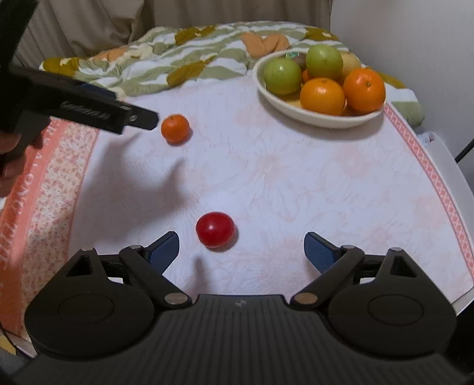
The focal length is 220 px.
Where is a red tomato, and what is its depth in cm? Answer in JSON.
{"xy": [214, 227], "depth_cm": 18.1}
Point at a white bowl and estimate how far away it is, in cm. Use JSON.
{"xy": [311, 118], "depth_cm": 23.8}
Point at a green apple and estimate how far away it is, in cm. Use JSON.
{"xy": [282, 74], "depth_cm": 26.8}
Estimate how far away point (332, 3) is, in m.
0.906
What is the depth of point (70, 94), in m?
0.100
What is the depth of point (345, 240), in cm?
18.7
